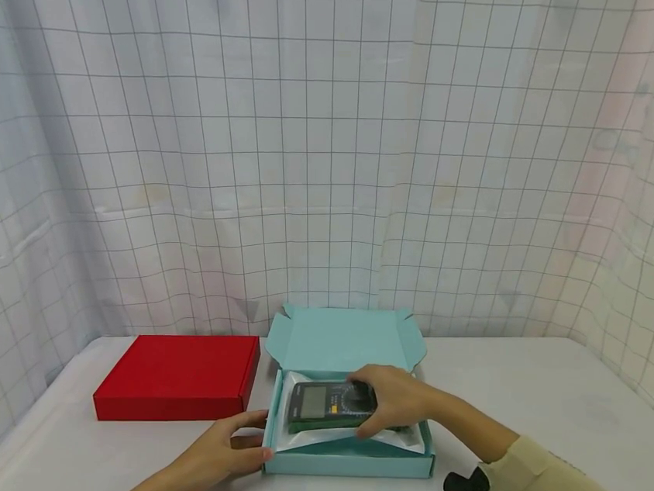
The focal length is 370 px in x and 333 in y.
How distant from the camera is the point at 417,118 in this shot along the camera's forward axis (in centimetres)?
66.4

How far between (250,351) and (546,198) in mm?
654

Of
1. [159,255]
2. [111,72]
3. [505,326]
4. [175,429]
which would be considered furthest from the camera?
[505,326]

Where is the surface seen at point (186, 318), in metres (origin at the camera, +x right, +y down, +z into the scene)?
(-0.299, 0.172, 0.787)

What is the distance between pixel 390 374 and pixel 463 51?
0.585 metres

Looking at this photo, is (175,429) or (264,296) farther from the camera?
(264,296)

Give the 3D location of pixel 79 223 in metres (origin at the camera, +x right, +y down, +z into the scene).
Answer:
(-0.436, -0.043, 0.657)

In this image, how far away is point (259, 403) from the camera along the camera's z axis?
0.618m

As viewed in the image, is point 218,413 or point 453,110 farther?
point 453,110

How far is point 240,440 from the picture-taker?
51.4 cm

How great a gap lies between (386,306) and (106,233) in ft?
1.908

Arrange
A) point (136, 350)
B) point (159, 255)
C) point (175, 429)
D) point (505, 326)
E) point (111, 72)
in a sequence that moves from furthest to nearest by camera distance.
point (505, 326), point (159, 255), point (136, 350), point (111, 72), point (175, 429)

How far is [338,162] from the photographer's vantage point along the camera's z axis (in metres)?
0.690

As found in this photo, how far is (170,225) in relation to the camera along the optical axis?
27.78 inches

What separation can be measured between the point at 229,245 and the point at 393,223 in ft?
1.075

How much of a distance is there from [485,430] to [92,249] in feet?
2.314

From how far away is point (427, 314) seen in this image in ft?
2.756

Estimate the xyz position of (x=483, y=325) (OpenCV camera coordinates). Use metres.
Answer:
(0.362, 0.205, 0.852)

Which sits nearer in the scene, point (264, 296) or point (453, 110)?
point (453, 110)

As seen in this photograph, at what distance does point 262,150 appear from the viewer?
0.664 meters

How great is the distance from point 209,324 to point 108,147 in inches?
16.68

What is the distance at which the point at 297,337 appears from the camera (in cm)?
71.5

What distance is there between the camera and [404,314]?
2.591 feet
